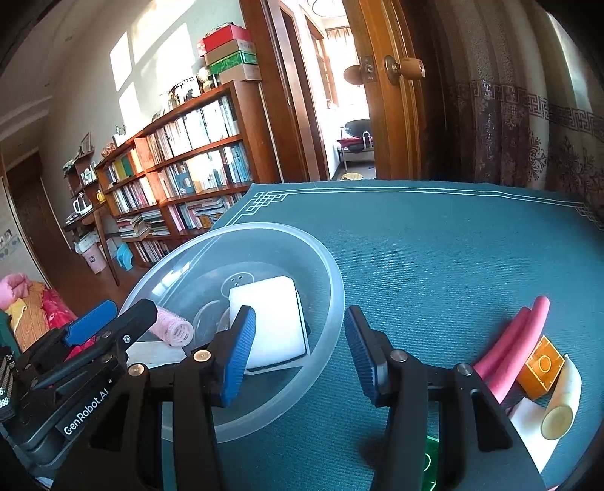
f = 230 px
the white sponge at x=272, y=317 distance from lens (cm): 13
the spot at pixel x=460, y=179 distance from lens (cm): 57
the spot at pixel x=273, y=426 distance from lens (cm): 12
